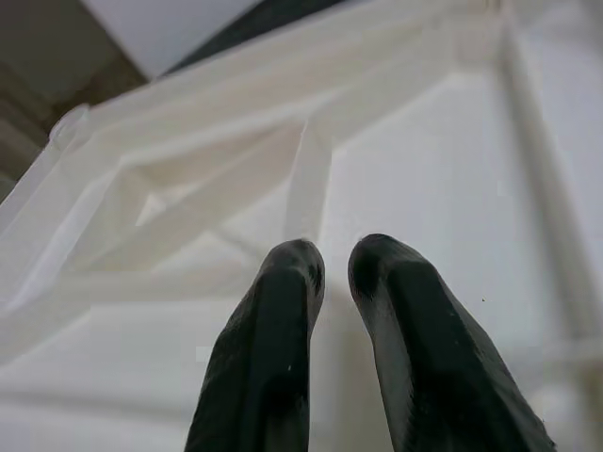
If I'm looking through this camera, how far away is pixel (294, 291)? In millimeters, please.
Its depth is about 71 mm.
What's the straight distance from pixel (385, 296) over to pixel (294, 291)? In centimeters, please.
That's roughly 1.7 cm.
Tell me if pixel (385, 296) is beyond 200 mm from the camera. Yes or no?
No
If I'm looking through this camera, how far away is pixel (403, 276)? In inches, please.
2.9 in, roughly.
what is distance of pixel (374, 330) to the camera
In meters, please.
Approximately 0.084 m.
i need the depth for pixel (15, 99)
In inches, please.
Roughly 34.2 in from the viewpoint.
